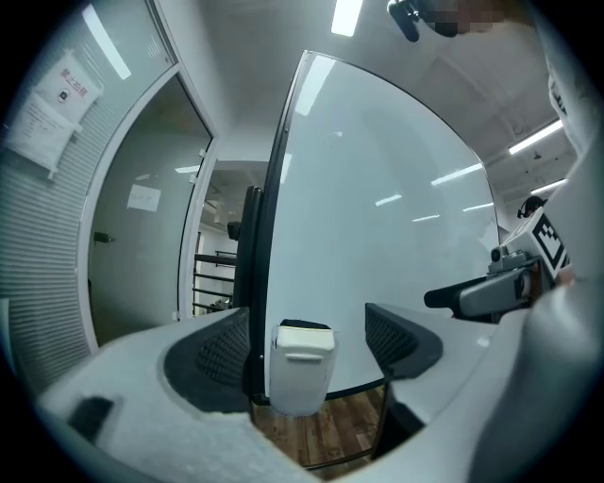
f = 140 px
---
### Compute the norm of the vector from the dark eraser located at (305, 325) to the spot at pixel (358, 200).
18.6 cm

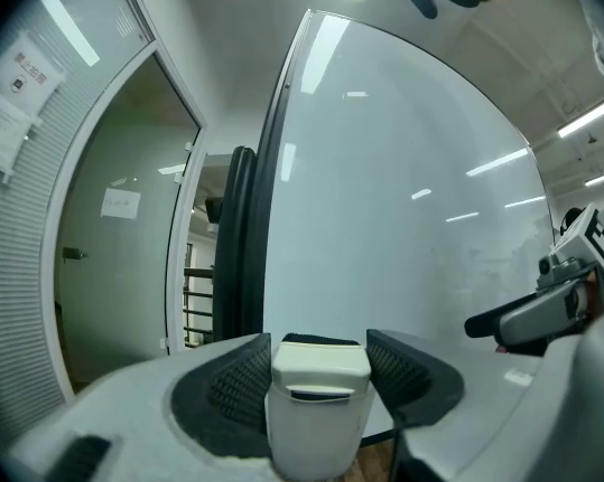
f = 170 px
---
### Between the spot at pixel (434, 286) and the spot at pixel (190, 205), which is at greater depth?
The spot at pixel (190, 205)

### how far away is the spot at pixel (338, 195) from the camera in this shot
15.6 cm

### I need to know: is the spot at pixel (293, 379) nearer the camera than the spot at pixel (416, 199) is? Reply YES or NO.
YES

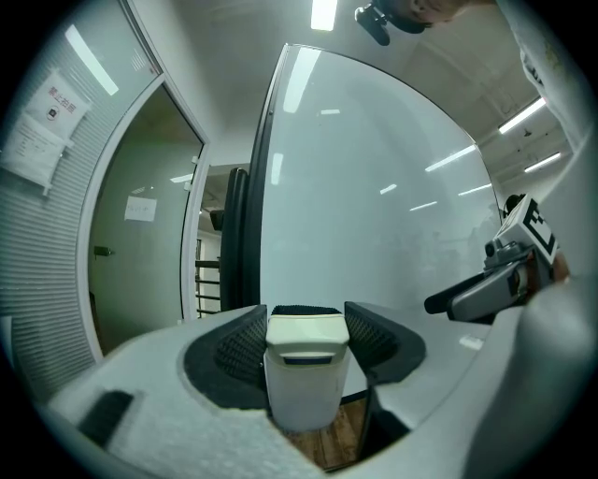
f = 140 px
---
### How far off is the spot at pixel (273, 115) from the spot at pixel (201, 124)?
169.9 cm

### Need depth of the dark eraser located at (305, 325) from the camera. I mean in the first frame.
13.1 cm

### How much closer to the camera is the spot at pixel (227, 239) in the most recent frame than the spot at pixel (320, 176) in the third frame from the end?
6.9 cm

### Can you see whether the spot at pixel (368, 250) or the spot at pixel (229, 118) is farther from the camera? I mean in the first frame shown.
The spot at pixel (229, 118)

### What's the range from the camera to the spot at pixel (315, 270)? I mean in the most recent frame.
15.4 cm

